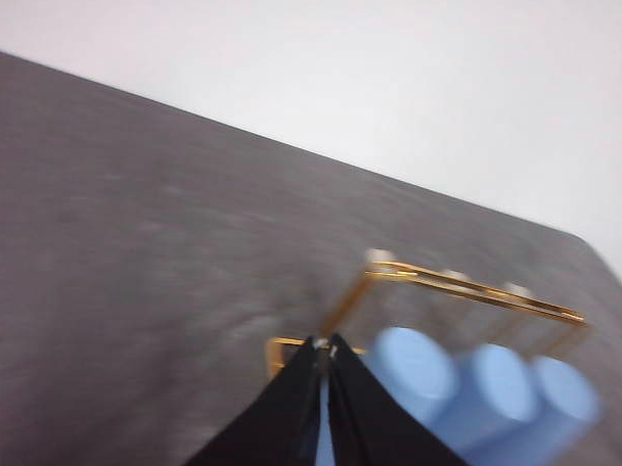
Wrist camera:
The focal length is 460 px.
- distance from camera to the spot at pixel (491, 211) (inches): 38.2
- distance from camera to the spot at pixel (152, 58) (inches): 25.8
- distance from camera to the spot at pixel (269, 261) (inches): 21.6
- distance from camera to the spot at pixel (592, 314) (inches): 32.5
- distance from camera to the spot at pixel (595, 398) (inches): 25.2
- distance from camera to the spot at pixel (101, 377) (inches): 14.3
